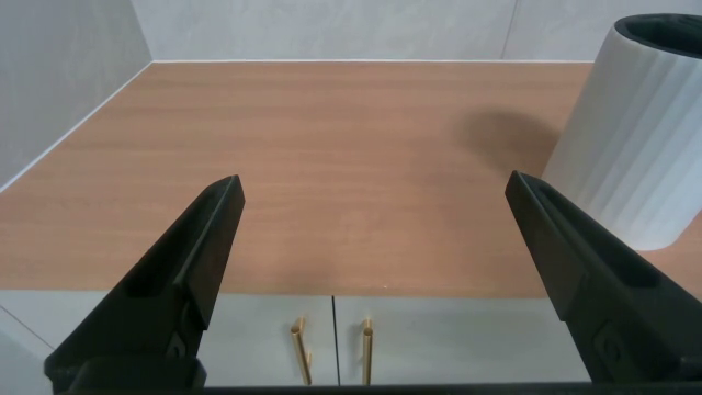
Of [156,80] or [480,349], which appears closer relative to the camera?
[480,349]

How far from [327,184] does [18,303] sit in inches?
12.46

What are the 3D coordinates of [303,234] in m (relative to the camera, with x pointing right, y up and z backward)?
(-0.045, -0.033, -0.361)

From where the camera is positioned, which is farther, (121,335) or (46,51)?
(46,51)

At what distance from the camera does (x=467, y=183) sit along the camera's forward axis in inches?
16.72

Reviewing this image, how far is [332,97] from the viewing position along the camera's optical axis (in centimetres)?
61.2

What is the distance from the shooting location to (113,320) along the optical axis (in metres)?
0.072

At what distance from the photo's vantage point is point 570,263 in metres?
0.093

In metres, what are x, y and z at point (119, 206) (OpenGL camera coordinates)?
(-0.250, -0.006, -0.392)

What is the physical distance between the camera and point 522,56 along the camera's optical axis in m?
0.728

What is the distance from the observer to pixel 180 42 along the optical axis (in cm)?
71.6

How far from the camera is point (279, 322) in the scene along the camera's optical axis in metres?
0.350

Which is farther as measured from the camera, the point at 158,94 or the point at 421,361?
the point at 158,94

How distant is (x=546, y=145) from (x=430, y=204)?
0.221m

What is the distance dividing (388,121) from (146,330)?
20.10 inches

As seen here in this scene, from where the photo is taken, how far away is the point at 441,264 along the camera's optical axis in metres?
0.329

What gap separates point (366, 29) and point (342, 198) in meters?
0.445

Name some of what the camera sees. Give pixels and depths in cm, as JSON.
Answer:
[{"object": "knife holder", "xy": [643, 131], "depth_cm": 28.3}]
